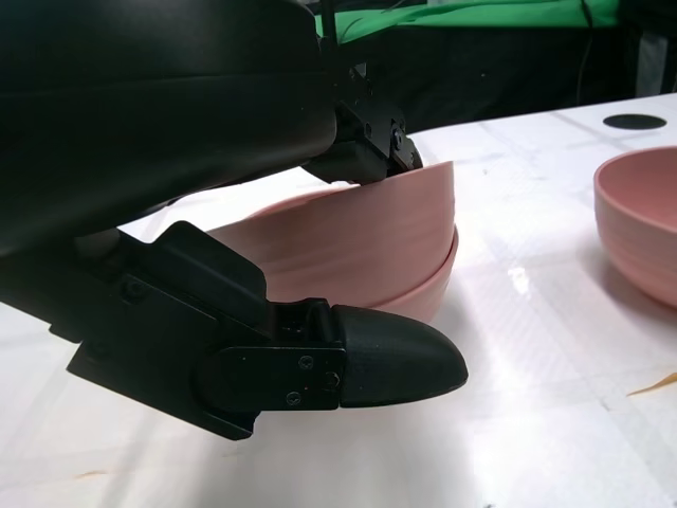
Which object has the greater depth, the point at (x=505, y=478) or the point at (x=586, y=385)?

The point at (x=586, y=385).

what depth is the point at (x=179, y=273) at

~8.8 cm.

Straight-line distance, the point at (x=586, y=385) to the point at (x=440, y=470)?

~7.9 cm.

